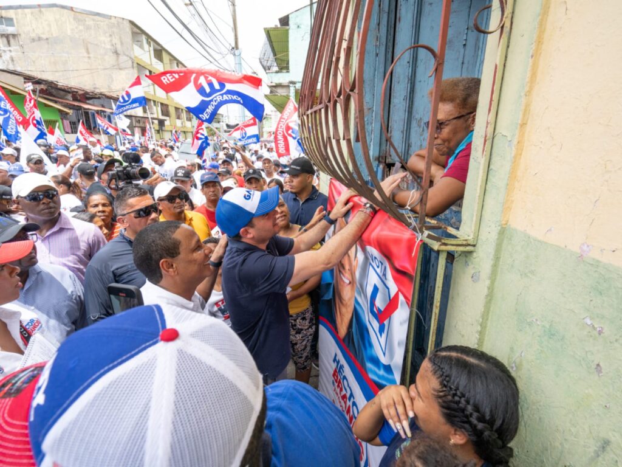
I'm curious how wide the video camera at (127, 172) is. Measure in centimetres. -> 21.4 cm
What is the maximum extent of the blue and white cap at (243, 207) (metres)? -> 0.246 m
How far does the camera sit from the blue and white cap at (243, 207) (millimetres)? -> 1346 mm
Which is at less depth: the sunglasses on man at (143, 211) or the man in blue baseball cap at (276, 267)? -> the man in blue baseball cap
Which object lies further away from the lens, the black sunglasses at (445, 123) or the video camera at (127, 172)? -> the video camera
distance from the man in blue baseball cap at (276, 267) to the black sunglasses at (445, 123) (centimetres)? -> 68.7 cm
